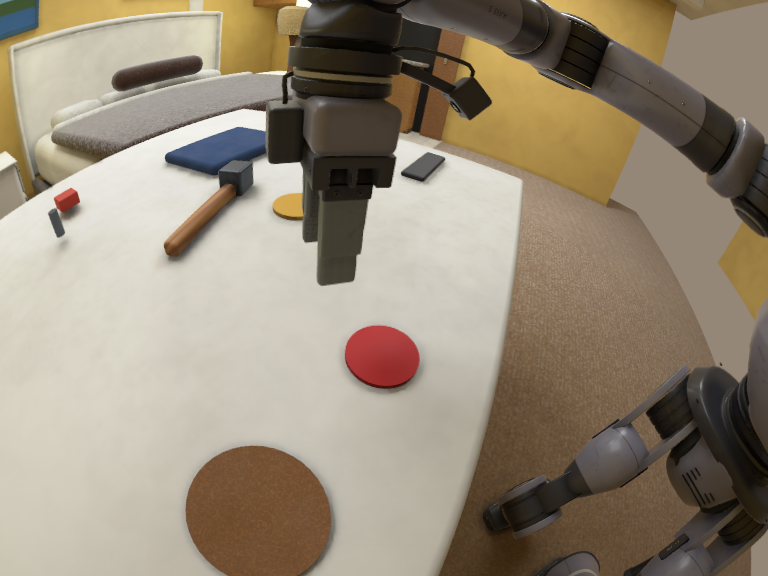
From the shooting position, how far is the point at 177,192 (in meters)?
0.545

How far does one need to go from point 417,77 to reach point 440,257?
1.126 ft

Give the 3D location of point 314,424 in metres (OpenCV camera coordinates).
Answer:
(-0.063, 0.124, 0.274)

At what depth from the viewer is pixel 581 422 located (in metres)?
1.094

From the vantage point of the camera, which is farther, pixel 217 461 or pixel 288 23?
pixel 288 23

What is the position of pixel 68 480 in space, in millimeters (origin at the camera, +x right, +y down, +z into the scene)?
(-291, 177, 159)

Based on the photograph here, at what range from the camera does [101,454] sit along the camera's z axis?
193 millimetres

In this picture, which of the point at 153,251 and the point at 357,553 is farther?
the point at 153,251

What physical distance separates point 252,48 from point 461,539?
5197 millimetres

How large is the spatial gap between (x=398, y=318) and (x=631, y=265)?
2.824 metres

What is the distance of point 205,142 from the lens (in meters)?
0.698

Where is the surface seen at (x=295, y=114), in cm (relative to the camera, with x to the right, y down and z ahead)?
(-5.1, -10.0, 16.6)

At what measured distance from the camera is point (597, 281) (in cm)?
192.3

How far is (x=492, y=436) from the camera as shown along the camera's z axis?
102.6 cm

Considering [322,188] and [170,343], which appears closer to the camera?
[322,188]

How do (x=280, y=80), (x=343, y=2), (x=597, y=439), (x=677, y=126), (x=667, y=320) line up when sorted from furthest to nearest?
1. (x=280, y=80)
2. (x=667, y=320)
3. (x=597, y=439)
4. (x=677, y=126)
5. (x=343, y=2)

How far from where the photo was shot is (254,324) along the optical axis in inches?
13.65

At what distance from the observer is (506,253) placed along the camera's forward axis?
54.7cm

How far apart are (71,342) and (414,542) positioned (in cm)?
43.1

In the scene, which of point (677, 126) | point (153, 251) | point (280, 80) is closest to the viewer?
point (677, 126)

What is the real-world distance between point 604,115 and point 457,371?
391.9 centimetres

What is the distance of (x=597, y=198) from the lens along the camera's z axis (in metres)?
3.285

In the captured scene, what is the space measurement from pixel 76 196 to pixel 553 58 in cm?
83.2
